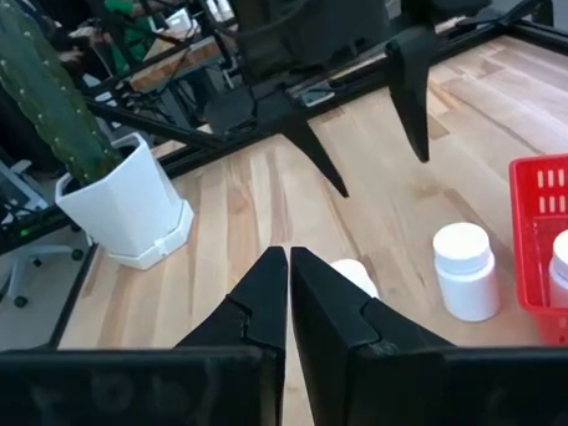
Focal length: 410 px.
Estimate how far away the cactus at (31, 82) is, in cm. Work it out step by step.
Real size ≈ 6.3 cm
Opposite edges: (12, 96), (59, 62)
Size in the image = √((59 - 12)² + (96 - 62)²) = 58 px
Distance from the camera = focal length · real size / size in the image = 410 · 6.3 / 58 = 44.5 cm
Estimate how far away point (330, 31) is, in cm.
24.2
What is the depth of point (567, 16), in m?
2.331
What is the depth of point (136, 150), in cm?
50.0
